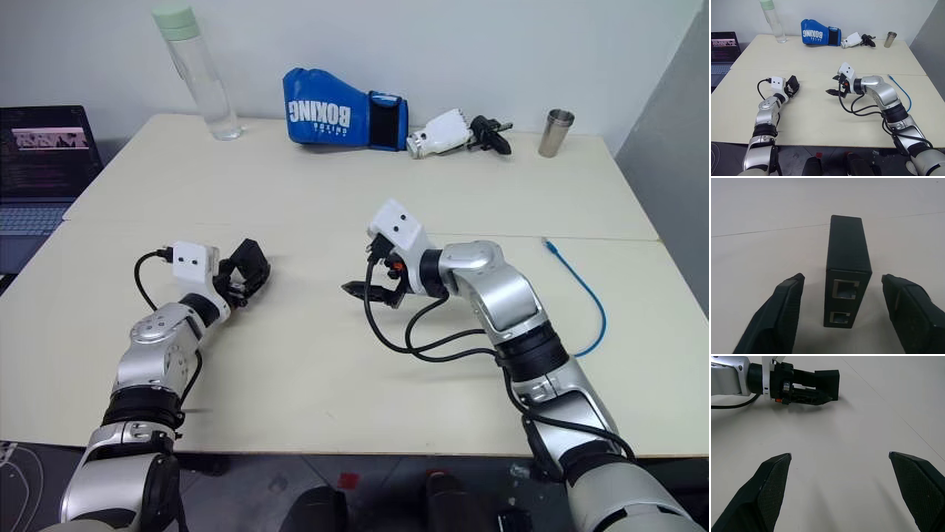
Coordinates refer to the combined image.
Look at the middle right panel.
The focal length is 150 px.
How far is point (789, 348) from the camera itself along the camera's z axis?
7.0cm

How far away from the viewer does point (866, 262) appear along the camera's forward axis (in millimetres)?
69

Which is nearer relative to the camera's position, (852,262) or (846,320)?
(852,262)

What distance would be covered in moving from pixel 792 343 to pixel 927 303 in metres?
0.06

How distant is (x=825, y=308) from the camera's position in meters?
0.09

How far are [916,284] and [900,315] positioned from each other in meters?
0.02

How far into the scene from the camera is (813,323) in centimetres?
9.8

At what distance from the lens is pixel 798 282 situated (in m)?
0.09

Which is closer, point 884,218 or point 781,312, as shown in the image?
point 781,312

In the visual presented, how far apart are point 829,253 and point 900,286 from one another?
0.04 metres

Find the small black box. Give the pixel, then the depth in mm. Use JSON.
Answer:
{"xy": [847, 269], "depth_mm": 66}

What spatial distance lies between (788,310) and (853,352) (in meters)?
0.05

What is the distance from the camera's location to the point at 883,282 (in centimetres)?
9.5

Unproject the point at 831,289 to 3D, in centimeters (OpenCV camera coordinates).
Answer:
(0.2, 1.1, 7.2)

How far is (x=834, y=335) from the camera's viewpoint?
0.10 metres

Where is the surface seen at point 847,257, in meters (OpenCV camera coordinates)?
(0.009, -0.004, 0.071)

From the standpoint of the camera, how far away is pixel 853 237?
84mm

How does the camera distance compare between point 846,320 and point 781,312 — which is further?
point 846,320
